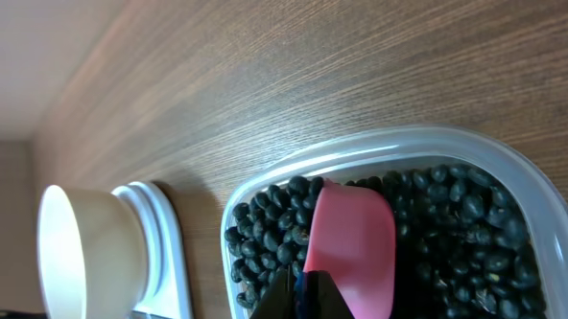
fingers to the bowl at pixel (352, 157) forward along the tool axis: 5 centimetres
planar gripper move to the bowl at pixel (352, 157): right: 2 centimetres, then up: 2 centimetres
